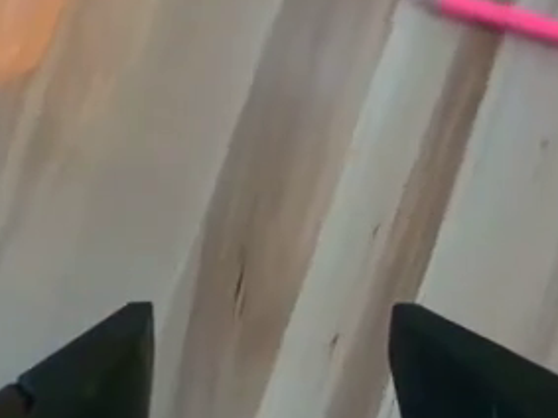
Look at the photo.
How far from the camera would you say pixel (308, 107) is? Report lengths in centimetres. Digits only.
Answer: 25.2
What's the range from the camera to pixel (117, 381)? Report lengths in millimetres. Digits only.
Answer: 76
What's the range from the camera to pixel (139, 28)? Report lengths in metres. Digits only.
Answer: 0.244
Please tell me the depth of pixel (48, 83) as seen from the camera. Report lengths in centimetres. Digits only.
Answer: 23.7
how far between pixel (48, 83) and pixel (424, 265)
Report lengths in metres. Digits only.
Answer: 0.161
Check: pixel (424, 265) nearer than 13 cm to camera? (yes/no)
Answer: No
